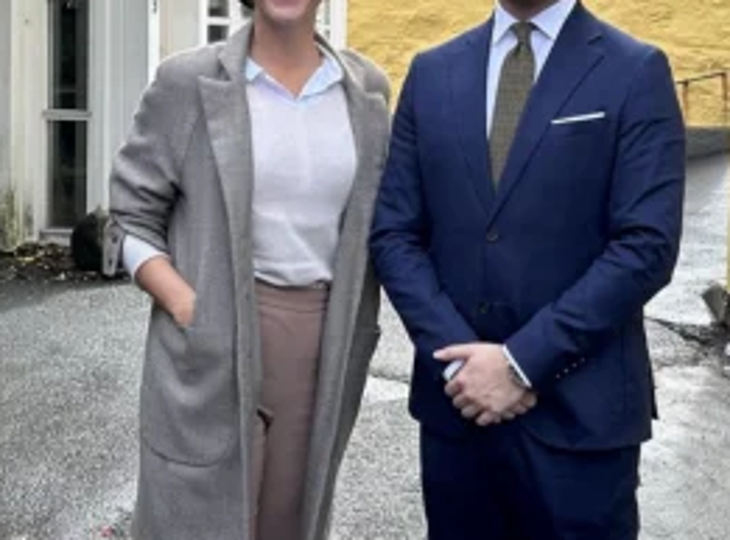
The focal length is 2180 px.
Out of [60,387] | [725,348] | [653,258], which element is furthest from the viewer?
[725,348]

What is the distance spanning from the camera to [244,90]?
159 inches

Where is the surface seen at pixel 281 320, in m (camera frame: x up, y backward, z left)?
(-0.09, -4.03, 0.15)

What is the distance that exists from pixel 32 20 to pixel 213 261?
384 inches

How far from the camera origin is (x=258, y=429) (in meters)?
4.04

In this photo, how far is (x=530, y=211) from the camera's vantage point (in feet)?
12.7

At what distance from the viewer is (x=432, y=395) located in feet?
13.0

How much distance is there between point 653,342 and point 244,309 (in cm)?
740

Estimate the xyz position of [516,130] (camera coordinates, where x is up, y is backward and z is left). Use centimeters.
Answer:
(25, -391, -27)

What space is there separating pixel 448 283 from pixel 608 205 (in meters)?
0.33

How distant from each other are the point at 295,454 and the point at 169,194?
542 millimetres

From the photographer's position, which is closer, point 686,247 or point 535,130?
point 535,130

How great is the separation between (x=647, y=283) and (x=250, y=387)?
752mm

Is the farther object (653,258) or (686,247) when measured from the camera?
(686,247)

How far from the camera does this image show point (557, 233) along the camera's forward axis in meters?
3.86

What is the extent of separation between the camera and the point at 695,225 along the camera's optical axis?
1613 centimetres

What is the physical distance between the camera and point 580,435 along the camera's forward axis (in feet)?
12.6

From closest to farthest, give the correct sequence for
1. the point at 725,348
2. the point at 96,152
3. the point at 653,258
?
1. the point at 653,258
2. the point at 725,348
3. the point at 96,152

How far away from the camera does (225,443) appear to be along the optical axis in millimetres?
4003

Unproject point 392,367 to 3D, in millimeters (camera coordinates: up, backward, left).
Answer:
(-463, -10315, -132)

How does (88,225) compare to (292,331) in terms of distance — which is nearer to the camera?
(292,331)

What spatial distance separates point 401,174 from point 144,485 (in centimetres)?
77

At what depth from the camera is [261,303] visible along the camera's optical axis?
4026 mm
